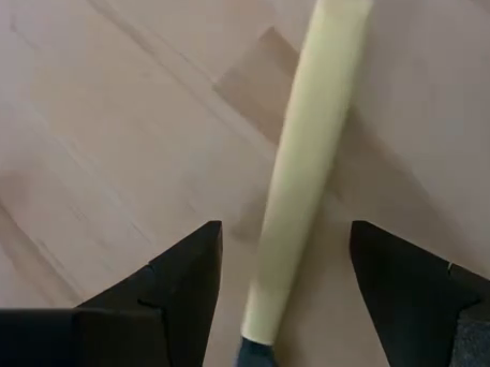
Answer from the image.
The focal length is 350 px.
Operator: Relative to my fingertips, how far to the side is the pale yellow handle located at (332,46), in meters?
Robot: 0.013 m to the right
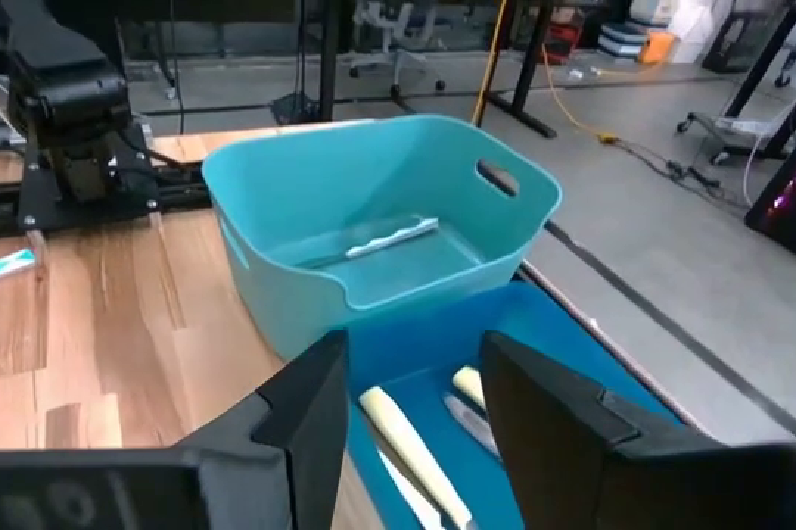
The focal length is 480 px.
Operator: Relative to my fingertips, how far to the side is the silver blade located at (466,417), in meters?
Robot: 0.057 m to the right
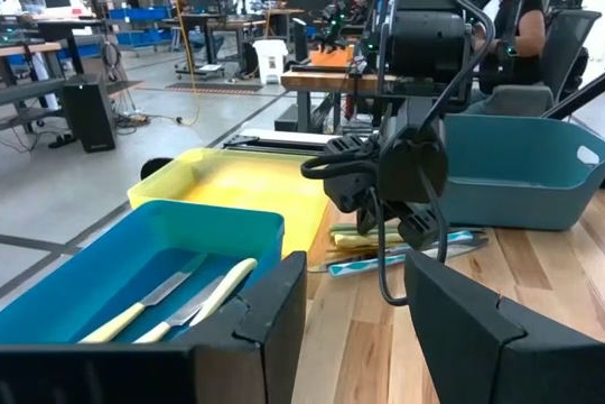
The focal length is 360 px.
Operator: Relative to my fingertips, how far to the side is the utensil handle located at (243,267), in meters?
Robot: 0.108 m to the left
